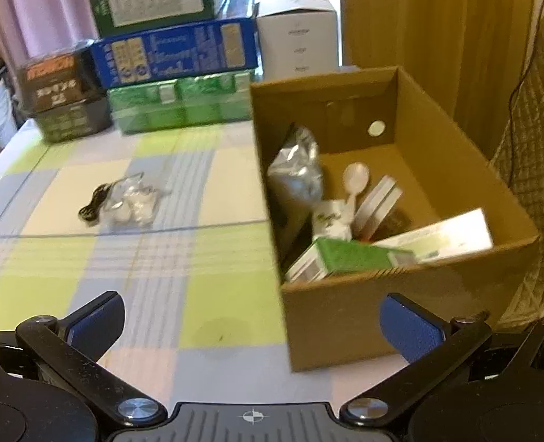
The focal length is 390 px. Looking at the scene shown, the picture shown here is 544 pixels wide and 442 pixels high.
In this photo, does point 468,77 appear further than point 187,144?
Yes

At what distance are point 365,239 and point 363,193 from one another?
0.319 ft

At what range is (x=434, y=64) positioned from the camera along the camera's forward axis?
804mm

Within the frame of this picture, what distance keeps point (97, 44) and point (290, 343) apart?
561mm

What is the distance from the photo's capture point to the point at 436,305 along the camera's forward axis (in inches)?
11.33

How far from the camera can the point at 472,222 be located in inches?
12.88

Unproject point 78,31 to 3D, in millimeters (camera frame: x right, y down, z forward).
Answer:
(-840, -823, 1414)

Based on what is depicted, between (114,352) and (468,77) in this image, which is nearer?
(114,352)

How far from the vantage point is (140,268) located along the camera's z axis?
453 millimetres

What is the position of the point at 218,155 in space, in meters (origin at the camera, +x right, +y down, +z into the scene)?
(-0.084, -0.103, 0.605)

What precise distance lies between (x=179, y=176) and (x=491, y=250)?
0.45 meters

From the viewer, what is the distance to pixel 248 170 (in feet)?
1.87

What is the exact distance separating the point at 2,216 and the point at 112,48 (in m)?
0.34

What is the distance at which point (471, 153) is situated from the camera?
34.8cm

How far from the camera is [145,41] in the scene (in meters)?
0.56

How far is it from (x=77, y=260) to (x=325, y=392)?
349 millimetres

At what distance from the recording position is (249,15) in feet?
1.80

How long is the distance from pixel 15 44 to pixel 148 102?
51.79 inches

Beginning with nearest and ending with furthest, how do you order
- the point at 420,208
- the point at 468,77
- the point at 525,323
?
the point at 420,208 → the point at 525,323 → the point at 468,77

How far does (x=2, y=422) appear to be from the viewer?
44 mm

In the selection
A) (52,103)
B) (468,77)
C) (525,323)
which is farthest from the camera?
(468,77)

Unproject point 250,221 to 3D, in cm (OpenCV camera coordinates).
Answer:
(-2.8, 0.0, 49.6)
